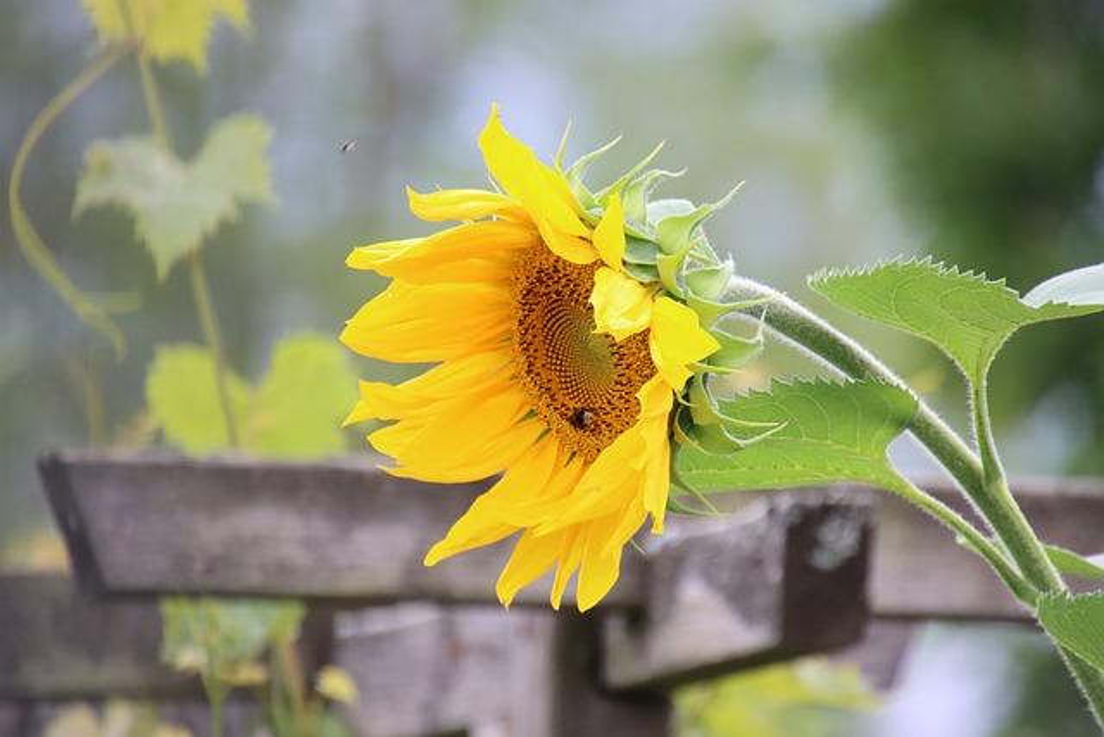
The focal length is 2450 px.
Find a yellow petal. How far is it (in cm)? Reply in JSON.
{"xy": [445, 251], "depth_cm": 102.2}
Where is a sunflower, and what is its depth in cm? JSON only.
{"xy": [532, 366], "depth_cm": 107.3}
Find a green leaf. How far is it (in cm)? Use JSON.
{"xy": [940, 308], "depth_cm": 100.0}
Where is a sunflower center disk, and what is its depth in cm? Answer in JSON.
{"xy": [573, 356], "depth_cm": 105.7}
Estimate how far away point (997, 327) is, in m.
1.00
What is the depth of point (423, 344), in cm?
104.7
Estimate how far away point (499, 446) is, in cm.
106.2
